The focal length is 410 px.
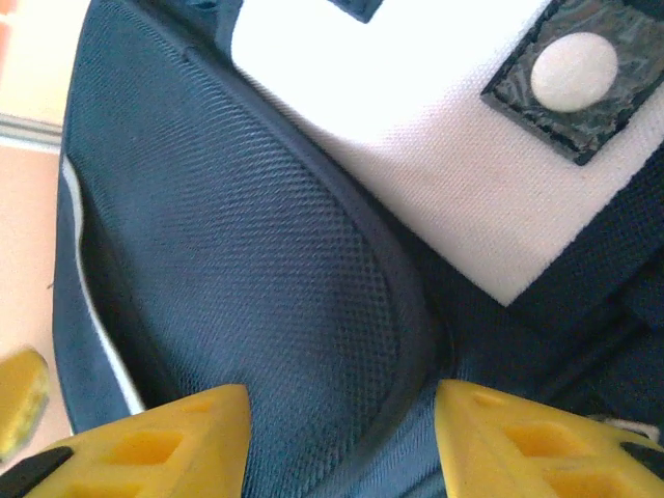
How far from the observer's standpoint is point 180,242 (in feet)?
0.46

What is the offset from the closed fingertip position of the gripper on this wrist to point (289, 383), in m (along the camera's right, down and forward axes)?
(-0.013, 0.000, 0.015)

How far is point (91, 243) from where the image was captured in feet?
0.60

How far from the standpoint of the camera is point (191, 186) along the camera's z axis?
134 mm

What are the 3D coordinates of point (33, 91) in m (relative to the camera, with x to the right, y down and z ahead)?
(-0.448, -0.243, 0.611)

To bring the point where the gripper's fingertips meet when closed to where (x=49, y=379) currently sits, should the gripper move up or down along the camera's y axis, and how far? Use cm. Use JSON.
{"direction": "down", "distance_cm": 4.5}

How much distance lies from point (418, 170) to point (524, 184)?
2.3 centimetres

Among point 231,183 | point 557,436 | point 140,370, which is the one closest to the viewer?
point 557,436

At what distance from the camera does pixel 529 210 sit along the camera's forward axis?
8.2 centimetres

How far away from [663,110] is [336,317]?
0.240 feet

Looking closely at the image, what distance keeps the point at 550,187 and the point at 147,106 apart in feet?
0.45

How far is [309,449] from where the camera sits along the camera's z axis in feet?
0.34

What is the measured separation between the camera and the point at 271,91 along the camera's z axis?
115mm

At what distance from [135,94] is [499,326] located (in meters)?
0.15

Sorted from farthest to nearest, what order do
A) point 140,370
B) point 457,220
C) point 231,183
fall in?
point 140,370 → point 231,183 → point 457,220

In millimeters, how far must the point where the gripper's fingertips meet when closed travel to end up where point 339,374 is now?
7

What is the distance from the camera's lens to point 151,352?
0.15 m

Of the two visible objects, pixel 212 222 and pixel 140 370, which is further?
pixel 140 370

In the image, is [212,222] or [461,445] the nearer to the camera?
[461,445]

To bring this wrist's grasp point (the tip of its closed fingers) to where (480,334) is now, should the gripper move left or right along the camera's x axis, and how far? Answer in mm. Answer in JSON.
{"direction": "right", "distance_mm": 34}

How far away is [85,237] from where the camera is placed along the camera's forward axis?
0.19 metres

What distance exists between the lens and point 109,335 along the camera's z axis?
0.17 m

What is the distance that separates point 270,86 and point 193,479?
9.8cm

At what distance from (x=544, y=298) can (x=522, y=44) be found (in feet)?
0.17

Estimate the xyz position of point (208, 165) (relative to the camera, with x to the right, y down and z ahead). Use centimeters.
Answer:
(-3.8, -2.7, 12.7)

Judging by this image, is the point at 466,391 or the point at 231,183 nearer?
the point at 466,391

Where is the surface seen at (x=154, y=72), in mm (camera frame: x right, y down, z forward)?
(-64, -65, 146)
